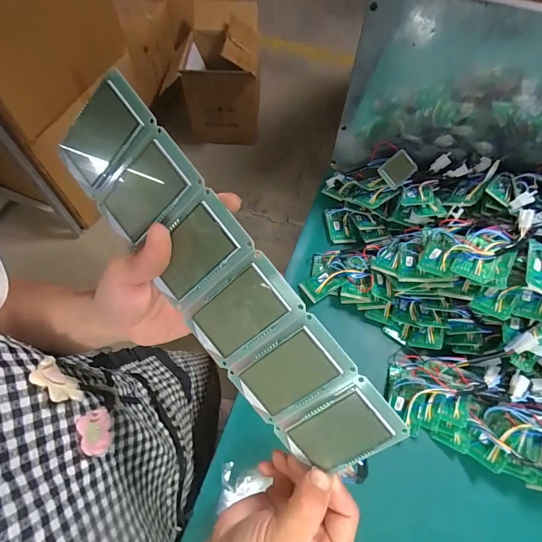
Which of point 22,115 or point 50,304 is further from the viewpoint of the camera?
point 22,115

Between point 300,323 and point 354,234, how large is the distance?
47.3cm

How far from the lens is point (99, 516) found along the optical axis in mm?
250

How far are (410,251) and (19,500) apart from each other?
538mm

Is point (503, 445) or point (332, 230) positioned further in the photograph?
point (332, 230)

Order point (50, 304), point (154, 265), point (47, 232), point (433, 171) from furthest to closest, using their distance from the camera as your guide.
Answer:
point (47, 232) → point (433, 171) → point (50, 304) → point (154, 265)

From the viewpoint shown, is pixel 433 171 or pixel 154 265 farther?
pixel 433 171

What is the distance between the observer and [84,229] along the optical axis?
1.612m

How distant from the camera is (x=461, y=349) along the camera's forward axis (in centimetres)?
52.9

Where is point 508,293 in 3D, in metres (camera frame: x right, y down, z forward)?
(0.342, 0.033, 0.482)

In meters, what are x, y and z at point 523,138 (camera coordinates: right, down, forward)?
(0.439, -0.230, 0.580)

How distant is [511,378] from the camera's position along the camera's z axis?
1.611 feet

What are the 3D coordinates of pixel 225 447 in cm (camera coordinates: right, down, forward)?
(-6.5, 25.2, 47.7)

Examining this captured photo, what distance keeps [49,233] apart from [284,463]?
181.5cm

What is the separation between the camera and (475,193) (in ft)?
1.811

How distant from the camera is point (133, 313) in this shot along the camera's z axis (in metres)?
0.229

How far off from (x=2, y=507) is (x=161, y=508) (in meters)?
0.233

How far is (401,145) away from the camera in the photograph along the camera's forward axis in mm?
655

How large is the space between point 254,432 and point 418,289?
333mm

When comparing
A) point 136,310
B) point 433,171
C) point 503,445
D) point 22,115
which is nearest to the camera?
point 136,310

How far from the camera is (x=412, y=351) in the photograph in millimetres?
545

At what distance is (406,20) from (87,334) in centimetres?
73.3

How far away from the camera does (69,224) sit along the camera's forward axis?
158.3 centimetres
